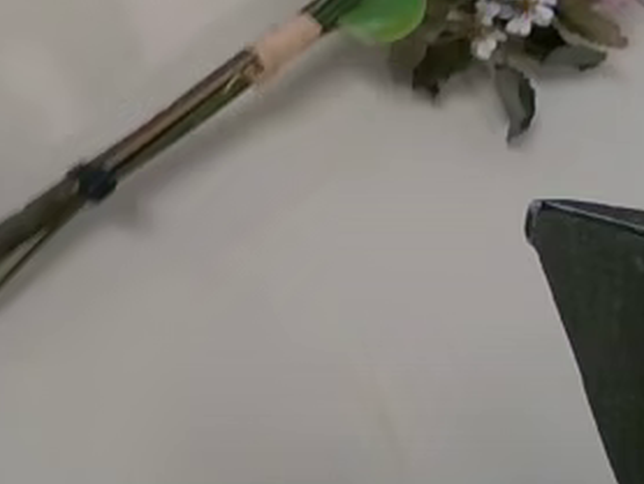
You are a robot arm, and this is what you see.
farther target (pixel (587, 22), pixel (230, 207)) = Pixel (587, 22).
camera depth of pixel (135, 265) = 24.8 centimeters.
depth reading for pixel (89, 151) = 25.6 centimeters.
estimated depth of pixel (432, 156) = 30.2 centimeters.
Euclidean distance pixel (89, 174) to pixel (230, 207) = 4.7 centimeters.
